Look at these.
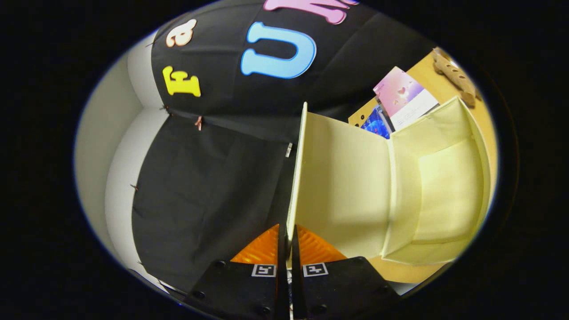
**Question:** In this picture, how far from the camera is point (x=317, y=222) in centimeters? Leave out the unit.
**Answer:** 17.2

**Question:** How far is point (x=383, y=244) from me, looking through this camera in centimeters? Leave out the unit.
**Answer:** 18.1

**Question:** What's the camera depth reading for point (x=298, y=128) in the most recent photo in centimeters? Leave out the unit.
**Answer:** 92.9

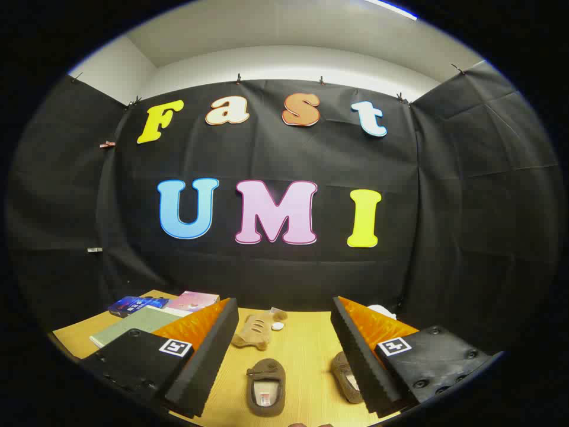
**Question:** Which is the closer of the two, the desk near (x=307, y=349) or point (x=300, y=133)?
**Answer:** desk near (x=307, y=349)

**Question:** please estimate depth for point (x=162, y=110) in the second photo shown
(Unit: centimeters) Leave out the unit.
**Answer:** 86.6

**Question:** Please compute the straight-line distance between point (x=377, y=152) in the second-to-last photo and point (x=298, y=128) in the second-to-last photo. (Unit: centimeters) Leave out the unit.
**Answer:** 75.3

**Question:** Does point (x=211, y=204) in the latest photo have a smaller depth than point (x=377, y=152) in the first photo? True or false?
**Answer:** False

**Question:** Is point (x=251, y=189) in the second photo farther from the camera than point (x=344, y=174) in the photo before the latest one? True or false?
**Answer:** True

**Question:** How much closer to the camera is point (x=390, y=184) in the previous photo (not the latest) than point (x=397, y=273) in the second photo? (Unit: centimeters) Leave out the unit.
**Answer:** 64.8

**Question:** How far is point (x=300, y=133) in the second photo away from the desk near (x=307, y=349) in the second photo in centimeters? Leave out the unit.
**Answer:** 101.5

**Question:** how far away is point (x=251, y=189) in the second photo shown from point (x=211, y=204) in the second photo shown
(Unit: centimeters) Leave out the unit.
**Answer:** 19.7

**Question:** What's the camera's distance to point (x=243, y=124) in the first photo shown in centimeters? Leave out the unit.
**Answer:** 91.6

